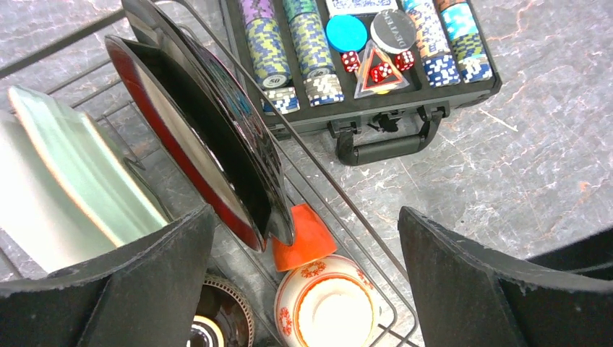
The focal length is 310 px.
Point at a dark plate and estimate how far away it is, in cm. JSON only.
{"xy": [165, 92], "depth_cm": 17.2}
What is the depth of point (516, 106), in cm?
47.5
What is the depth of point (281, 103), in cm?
32.7
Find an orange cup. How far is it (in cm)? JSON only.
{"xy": [314, 246], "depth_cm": 29.9}
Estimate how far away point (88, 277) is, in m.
0.07
